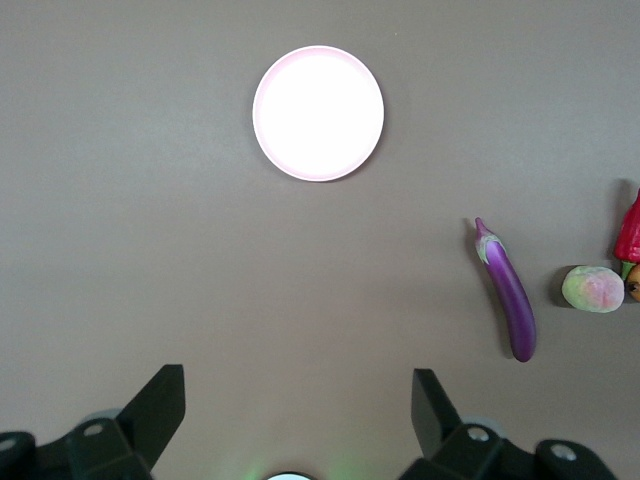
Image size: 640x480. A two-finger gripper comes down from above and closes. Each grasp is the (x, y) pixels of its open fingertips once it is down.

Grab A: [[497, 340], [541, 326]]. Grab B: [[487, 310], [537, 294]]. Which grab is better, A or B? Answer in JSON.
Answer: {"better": "B", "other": "off_balance"}

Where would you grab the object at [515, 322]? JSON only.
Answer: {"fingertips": [[488, 293], [523, 280]]}

